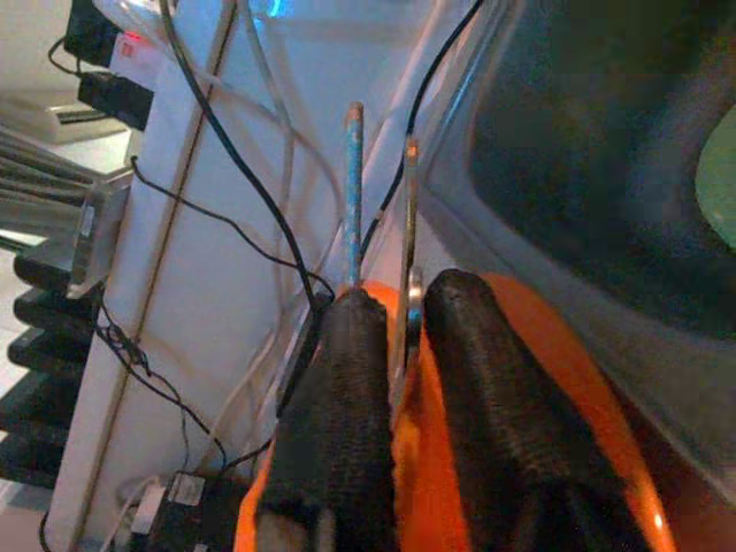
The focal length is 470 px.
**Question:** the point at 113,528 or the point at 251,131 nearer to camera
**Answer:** point at 251,131

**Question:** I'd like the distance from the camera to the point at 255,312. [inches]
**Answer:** 19.6

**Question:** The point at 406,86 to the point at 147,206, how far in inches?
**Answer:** 10.5

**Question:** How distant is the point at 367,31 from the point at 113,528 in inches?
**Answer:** 27.4

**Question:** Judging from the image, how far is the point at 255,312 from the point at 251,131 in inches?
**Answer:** 7.4

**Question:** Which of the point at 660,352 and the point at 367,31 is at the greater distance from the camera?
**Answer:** point at 367,31

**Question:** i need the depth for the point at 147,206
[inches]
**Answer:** 17.0

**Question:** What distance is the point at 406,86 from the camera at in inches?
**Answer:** 17.1

